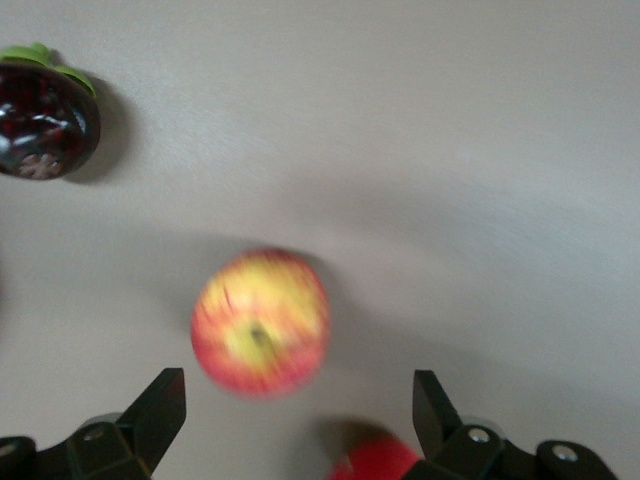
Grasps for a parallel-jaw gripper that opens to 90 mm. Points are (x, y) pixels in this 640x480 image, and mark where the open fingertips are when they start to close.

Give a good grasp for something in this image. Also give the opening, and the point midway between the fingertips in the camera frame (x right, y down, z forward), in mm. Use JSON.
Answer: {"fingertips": [[183, 291], [341, 339]], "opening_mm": 89, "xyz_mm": [-32, 38, 209]}

